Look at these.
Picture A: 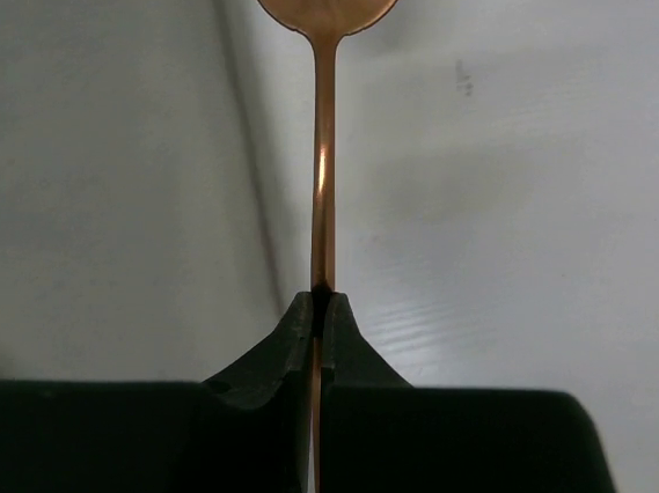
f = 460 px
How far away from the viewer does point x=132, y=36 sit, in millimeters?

179

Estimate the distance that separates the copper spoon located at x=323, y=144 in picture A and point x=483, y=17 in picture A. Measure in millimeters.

111

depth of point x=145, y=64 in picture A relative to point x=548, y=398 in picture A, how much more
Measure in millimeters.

149

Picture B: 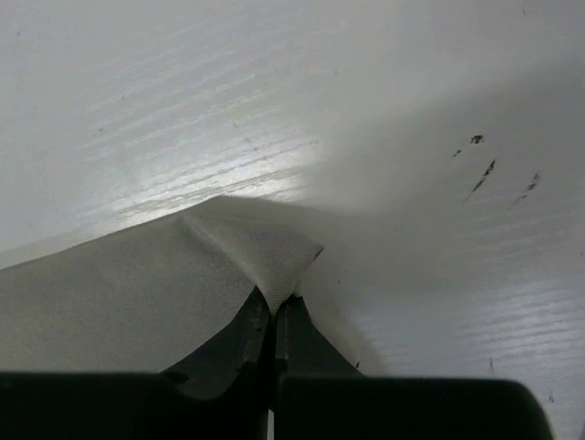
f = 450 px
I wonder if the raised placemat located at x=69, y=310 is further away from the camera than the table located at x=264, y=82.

Yes

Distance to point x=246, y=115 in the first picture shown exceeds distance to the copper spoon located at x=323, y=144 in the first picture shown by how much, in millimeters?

52

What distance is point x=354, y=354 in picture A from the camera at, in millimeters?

92

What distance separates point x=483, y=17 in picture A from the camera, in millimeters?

194

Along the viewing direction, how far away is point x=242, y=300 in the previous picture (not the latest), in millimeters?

207

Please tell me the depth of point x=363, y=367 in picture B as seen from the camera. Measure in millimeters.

158

